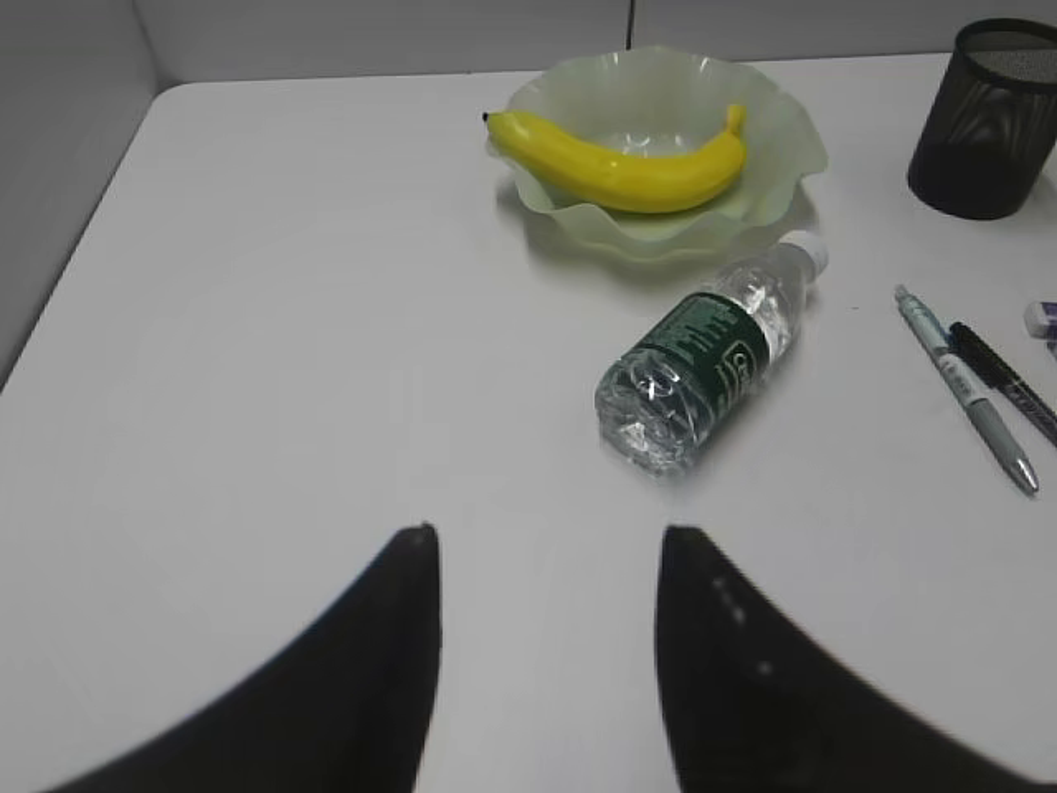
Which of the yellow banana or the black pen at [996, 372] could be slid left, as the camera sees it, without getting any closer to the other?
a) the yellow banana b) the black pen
a)
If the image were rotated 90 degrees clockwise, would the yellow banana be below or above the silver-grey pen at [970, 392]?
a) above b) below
a)
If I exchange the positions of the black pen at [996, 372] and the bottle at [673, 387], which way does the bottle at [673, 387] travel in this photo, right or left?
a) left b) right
b)
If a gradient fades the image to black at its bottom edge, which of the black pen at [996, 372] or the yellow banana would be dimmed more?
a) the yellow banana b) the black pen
b)
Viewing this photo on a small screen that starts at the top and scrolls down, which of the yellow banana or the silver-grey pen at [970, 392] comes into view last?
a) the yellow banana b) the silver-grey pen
b)
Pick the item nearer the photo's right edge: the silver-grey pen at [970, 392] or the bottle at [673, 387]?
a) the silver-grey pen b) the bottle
a)
